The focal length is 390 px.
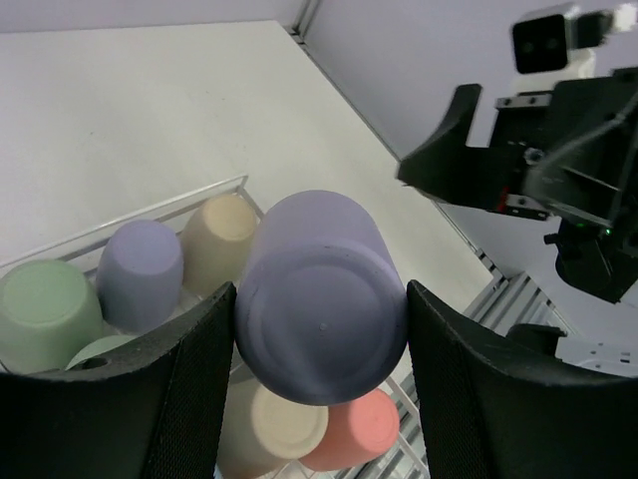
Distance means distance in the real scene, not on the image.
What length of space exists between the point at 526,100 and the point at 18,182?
52.4 cm

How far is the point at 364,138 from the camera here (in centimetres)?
76.4

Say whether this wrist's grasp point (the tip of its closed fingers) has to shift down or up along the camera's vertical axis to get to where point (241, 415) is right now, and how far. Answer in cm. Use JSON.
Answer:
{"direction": "down", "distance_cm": 10.4}

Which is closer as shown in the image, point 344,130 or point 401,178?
point 401,178

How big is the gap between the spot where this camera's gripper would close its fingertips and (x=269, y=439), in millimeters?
166

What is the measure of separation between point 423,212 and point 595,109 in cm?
49.5

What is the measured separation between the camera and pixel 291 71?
765 mm

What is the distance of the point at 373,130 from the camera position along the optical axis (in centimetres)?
83.7

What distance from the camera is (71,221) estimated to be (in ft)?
1.455

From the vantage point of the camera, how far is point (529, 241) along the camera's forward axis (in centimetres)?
75.0

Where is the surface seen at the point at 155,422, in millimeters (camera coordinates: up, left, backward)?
(-35, 32, -74)

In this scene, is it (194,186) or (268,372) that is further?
(194,186)

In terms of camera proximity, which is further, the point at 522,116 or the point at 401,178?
the point at 522,116

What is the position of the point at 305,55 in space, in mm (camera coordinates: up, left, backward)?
(388, 40, -813)

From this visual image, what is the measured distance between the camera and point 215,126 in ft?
1.997

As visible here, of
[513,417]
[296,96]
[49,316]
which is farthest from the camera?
[296,96]

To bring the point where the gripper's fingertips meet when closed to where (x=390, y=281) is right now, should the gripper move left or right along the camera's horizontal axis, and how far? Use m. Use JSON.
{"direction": "right", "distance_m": 0.023}

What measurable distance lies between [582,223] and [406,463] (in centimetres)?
37.2

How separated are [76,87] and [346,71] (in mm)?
539

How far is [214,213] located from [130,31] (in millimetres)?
469

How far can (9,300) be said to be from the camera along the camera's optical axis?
9.94 inches

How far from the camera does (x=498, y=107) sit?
0.315m

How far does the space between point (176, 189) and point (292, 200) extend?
39.8 centimetres

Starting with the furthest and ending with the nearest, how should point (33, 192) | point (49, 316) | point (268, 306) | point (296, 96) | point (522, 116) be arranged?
point (296, 96)
point (33, 192)
point (522, 116)
point (49, 316)
point (268, 306)

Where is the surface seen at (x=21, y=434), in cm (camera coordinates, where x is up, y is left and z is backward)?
(-2.4, 3.7, -4.7)

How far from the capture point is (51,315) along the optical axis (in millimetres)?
259

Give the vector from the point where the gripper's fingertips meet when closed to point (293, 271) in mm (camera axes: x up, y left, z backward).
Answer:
(9, 8, 24)
